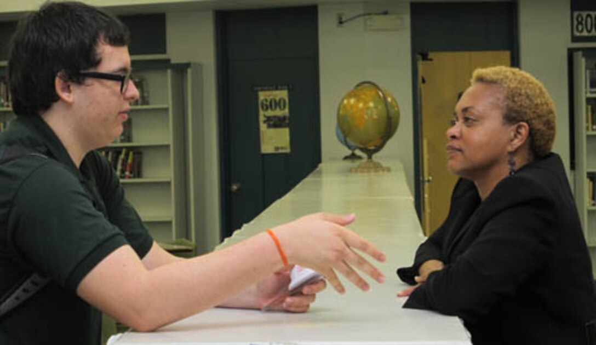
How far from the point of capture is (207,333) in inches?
46.9

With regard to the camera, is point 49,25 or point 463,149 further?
point 463,149

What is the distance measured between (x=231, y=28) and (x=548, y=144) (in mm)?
6485

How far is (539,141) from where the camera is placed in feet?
6.24

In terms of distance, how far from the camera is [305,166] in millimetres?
8086

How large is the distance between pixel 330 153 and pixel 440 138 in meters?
1.11

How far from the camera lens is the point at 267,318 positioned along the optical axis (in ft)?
4.35

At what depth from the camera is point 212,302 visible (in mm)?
1251

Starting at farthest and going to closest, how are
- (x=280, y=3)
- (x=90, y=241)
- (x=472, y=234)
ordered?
(x=280, y=3) > (x=472, y=234) > (x=90, y=241)

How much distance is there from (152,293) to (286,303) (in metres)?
0.26

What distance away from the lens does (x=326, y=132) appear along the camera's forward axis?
25.8 feet

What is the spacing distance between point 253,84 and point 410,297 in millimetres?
6895

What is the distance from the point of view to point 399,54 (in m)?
7.80

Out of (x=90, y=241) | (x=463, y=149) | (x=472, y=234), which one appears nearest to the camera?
(x=90, y=241)

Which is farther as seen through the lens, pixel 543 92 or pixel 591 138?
pixel 591 138

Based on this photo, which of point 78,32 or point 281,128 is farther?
point 281,128

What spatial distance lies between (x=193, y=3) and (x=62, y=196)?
6.52m

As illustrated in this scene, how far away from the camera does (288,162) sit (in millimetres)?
8117

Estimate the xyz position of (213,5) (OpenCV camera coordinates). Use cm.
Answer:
(-82, -162, 772)

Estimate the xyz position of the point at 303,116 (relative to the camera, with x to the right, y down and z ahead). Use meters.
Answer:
(0.05, -0.57, 8.08)

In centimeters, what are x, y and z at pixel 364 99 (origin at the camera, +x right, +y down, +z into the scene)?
(39, -43, 468)

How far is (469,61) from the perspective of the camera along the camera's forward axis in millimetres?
7906

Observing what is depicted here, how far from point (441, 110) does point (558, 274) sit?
640cm
